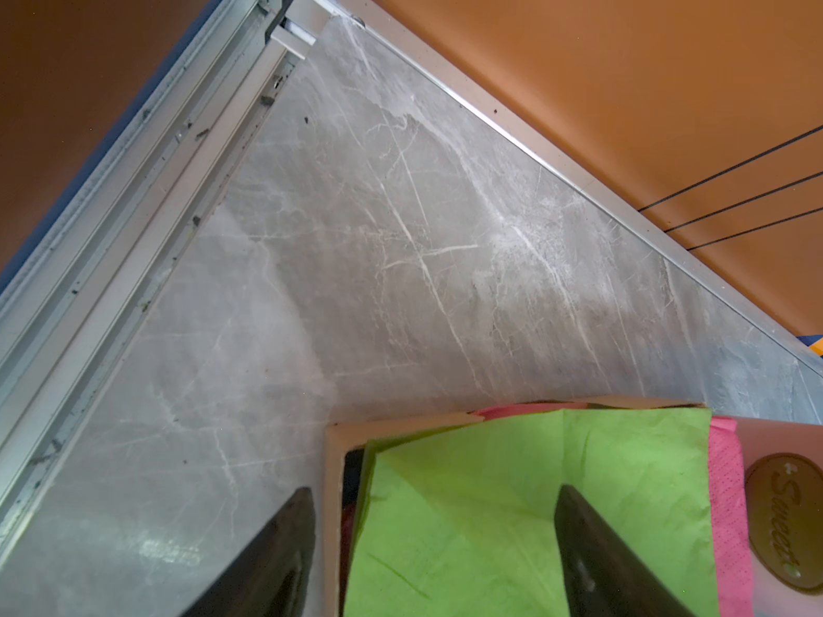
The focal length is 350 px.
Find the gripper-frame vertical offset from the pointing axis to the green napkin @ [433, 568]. 5.0 centimeters down
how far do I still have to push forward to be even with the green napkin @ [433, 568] Approximately 1.3 centimeters
